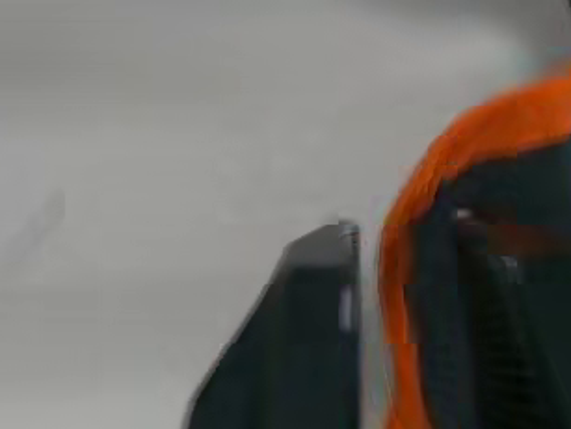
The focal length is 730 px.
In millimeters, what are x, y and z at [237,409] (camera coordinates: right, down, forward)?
(-4, 17, 65)

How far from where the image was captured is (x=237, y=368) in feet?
0.228

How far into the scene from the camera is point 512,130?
0.166 m

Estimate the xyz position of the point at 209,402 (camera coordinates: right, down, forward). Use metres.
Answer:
(-0.007, 0.017, 0.067)

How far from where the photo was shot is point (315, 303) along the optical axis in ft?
0.241

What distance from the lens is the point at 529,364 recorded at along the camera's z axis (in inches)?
2.51

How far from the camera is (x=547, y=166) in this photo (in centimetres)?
16.3

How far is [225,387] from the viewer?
0.068 metres

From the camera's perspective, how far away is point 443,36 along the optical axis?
0.188 m

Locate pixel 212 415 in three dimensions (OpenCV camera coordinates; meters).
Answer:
(-0.006, 0.018, 0.066)

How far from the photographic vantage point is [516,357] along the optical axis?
0.065m

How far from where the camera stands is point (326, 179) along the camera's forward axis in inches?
5.83
